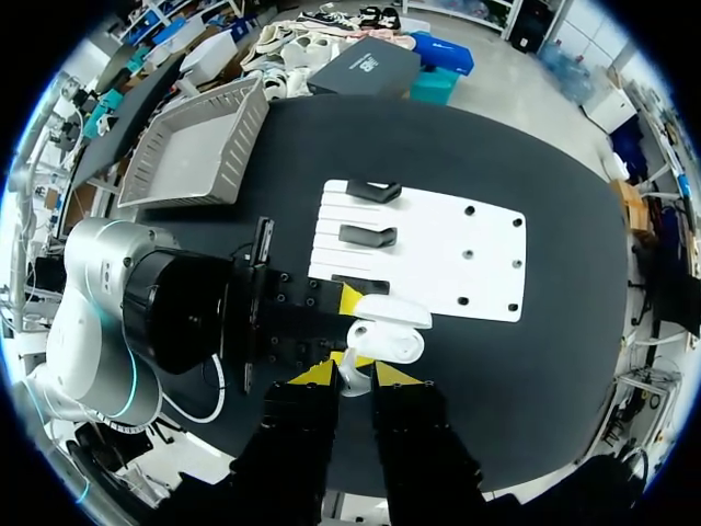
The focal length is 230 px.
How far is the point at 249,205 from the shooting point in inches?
12.72

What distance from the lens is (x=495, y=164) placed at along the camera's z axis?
0.941 ft

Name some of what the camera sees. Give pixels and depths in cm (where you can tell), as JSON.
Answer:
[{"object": "open case", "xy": [391, 330], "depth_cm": 13.9}, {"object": "white earbud", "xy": [351, 369]}]

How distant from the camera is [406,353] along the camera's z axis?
137 mm

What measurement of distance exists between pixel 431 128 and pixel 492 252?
0.708 feet

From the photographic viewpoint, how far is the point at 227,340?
0.144m

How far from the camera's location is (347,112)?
0.319 metres

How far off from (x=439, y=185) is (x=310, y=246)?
20.0 cm

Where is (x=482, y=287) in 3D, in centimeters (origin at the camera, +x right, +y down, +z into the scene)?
(16.7, 1.6, 27.2)

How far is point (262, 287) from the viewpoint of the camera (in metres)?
0.144

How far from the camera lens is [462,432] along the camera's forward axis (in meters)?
0.267

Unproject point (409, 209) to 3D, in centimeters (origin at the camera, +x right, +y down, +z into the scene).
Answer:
(7.0, -8.6, 28.8)

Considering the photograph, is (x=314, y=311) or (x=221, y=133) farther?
(x=221, y=133)

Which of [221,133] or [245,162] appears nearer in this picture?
[245,162]

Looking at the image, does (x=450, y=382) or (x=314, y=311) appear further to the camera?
(x=450, y=382)

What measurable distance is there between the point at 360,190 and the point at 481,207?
169 mm

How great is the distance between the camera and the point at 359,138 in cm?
31.2

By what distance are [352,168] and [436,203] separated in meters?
0.130
